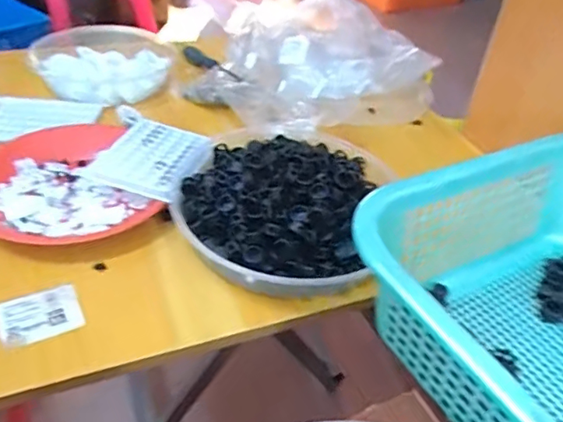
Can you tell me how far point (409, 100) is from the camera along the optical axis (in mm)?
781

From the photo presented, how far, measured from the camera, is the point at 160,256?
1.629 feet

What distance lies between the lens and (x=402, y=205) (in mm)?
353

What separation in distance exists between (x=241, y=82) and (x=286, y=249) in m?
0.329

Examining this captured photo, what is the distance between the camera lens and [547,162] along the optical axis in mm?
427

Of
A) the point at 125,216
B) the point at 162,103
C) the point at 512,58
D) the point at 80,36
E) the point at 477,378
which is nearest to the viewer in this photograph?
the point at 477,378

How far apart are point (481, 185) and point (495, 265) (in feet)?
0.266

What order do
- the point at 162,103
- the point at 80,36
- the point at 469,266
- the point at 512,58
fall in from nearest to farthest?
the point at 469,266
the point at 512,58
the point at 162,103
the point at 80,36

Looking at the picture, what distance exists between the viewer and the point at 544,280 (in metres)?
0.430

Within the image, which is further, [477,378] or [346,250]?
[346,250]

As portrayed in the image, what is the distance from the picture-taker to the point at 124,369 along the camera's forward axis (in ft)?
1.279

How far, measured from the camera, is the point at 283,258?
442 millimetres

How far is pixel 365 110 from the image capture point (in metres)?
0.712

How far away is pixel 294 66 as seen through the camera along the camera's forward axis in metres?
0.615

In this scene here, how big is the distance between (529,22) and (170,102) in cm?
45.5

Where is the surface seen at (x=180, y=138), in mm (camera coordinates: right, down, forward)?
(-113, -81, 581)

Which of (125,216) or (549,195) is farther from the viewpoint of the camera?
(125,216)

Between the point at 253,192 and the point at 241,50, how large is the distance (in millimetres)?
384

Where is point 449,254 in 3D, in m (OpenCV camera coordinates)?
(0.135, 0.035, 0.416)

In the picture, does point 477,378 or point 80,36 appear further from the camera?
point 80,36

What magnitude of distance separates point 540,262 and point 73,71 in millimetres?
634

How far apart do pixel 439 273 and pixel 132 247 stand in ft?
0.883

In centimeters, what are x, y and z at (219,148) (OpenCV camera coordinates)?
(-6.5, -6.6, 54.5)
